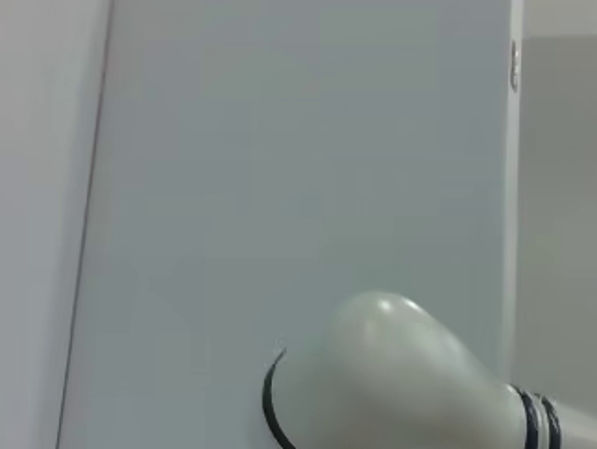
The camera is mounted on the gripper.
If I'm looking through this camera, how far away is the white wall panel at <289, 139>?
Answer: About 105.4 cm
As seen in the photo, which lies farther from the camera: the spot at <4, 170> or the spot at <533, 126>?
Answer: The spot at <533, 126>
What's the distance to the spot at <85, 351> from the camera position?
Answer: About 101.2 cm
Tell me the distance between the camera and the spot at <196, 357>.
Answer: About 99.2 cm
